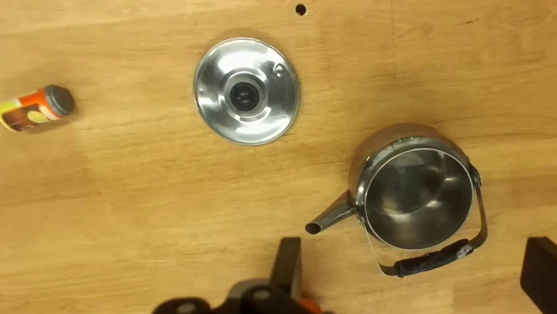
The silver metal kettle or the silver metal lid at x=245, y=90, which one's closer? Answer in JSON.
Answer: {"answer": "silver metal lid"}
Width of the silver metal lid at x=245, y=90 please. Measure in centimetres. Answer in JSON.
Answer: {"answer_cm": 9.4}
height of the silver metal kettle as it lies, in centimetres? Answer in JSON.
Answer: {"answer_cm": 7.5}
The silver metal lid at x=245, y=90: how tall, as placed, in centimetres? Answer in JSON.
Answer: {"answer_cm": 3.0}
